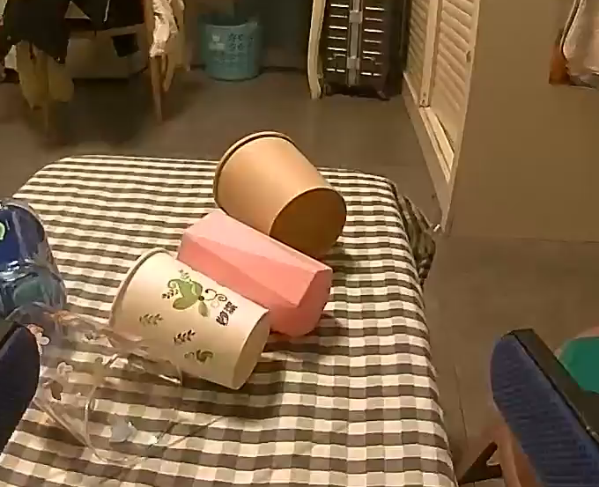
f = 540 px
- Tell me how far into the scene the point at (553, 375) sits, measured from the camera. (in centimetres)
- It's roughly 9 cm from the lens.
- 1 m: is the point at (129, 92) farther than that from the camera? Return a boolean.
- true
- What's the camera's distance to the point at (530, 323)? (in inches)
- Somewhere near 44 in.
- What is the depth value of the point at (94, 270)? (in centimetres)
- Somewhere near 41 cm.
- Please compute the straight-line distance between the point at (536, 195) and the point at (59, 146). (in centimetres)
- Close to 159 cm.
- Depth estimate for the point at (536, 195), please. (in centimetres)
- It's 133 cm away.
